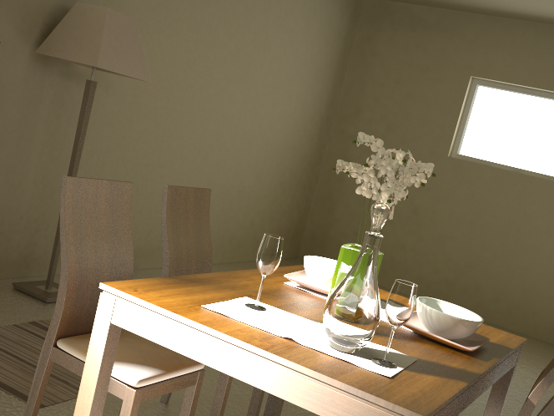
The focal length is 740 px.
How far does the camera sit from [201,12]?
5.79 m

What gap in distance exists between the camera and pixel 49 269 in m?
4.63

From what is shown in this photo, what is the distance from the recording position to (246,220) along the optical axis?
727 centimetres

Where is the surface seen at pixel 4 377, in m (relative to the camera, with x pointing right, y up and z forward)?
(-1.21, -0.75, 3.22)

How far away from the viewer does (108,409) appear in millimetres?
3166

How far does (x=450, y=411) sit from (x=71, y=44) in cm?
324

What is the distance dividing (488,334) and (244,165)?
438 cm

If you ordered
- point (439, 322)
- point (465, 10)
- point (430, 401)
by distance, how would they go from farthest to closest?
point (465, 10) > point (439, 322) > point (430, 401)

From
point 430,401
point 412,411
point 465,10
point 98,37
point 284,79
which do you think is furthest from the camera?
point 465,10

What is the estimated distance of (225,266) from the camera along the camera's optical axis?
7031 millimetres

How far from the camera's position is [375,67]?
26.9ft

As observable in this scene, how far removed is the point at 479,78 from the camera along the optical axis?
7.75 m

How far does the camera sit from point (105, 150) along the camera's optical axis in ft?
17.2

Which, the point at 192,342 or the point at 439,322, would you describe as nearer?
the point at 192,342

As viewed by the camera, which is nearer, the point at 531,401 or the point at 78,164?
the point at 531,401

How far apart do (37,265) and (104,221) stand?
250 centimetres

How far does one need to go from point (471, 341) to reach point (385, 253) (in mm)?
5525

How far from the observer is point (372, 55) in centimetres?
820

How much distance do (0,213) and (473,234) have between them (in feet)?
15.9

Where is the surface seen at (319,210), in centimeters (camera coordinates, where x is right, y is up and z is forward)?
(49, -3, 844)

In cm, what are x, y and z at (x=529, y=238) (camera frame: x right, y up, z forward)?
(250, -30, 737)

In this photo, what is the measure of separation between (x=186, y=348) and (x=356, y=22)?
678 cm
